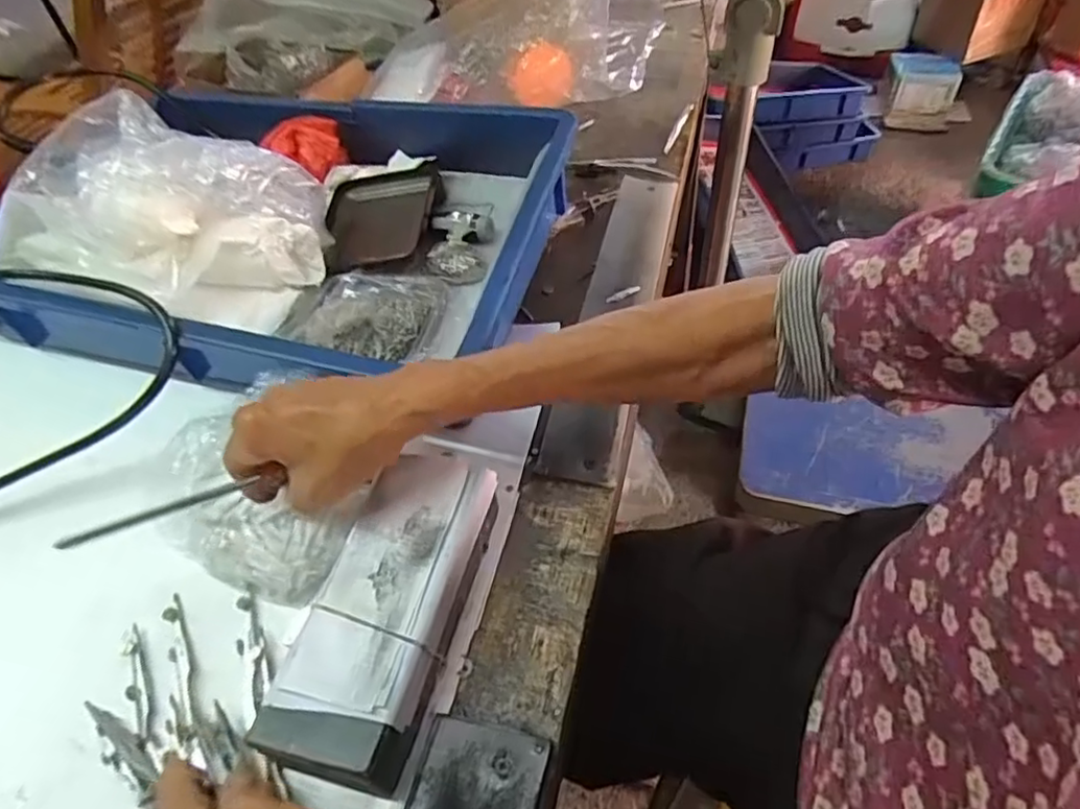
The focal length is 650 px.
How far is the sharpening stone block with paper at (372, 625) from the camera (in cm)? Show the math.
Opposite edges: (441, 455), (317, 777)
Actual span ≈ 17.7 cm
Apparent span = √((441 - 317)² + (777 - 455)²) = 345 px
Distance from the camera = focal length × actual span / apparent span = 650 × 17.7 / 345 = 33.3 cm
